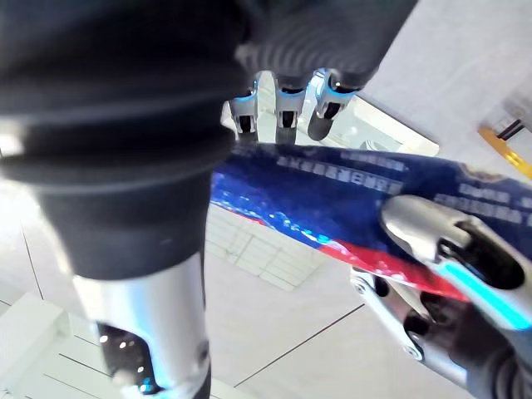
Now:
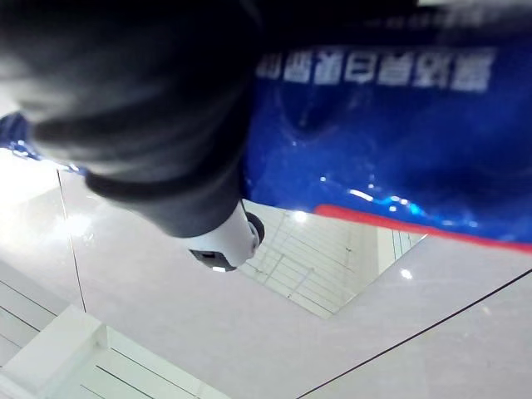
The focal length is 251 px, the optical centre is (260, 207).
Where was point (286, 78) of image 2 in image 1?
moved
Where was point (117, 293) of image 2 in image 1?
hidden
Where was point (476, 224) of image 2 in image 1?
moved
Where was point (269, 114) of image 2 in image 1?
moved
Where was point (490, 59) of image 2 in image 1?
moved
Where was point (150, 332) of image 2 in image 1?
hidden
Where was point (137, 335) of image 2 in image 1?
hidden
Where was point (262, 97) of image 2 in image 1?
moved
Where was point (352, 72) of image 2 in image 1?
moved
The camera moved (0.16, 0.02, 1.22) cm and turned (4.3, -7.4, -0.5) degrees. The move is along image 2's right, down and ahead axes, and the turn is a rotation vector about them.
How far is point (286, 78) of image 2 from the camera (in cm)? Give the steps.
Match in image 1: it moved, so can't triangulate
Estimated depth ≈ 6.2 cm
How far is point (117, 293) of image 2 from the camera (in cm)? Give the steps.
Match in image 1: hidden, so can't triangulate
Estimated depth ≈ 89.7 cm
